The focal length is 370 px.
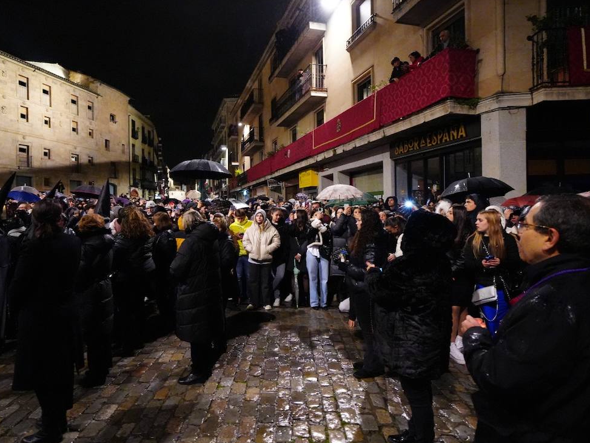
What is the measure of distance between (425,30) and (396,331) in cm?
1211

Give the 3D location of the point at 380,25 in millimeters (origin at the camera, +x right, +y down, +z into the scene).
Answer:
(3299, -7652, 14453)

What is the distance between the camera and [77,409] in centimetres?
376

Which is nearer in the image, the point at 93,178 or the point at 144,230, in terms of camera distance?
the point at 144,230

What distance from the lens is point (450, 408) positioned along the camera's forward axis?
3.89 meters

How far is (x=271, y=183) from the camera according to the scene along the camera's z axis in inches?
976

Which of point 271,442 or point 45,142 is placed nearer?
point 271,442

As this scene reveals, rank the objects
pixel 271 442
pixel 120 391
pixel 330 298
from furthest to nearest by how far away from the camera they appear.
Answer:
1. pixel 330 298
2. pixel 120 391
3. pixel 271 442

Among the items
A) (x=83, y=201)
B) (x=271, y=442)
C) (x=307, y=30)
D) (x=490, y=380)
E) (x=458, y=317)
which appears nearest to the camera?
(x=490, y=380)

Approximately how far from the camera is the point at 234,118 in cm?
4695

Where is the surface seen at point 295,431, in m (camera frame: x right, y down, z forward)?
(0.00, 1.87, 3.45)

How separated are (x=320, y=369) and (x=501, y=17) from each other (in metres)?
9.78

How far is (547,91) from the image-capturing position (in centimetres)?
904

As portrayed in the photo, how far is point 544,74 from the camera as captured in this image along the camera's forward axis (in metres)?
9.45

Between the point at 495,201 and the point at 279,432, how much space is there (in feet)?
28.6

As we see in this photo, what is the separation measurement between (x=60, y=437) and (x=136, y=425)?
0.62 metres

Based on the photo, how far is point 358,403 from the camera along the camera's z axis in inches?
155

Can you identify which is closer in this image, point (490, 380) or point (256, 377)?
point (490, 380)

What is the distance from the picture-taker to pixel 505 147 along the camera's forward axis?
9489 millimetres

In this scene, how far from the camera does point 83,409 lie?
3762 millimetres

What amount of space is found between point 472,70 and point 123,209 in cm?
945

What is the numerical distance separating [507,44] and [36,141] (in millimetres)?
35646

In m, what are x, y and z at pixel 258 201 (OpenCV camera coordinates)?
(-1.46, -0.82, 14.65)
